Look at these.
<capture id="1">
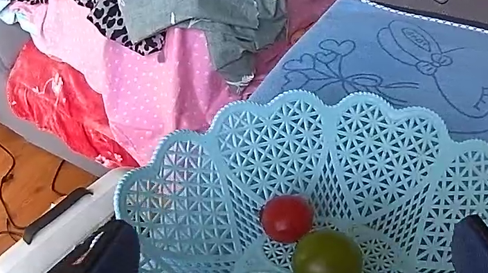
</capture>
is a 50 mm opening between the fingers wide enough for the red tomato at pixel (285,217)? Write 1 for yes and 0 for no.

1

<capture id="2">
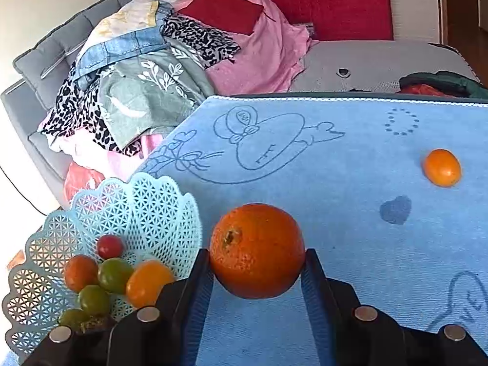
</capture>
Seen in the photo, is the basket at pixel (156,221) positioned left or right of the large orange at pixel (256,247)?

left

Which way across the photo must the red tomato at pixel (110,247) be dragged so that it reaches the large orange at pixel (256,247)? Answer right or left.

right

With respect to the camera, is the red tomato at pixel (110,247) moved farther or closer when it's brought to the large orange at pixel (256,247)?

closer

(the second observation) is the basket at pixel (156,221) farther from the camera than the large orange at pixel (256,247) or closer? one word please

farther

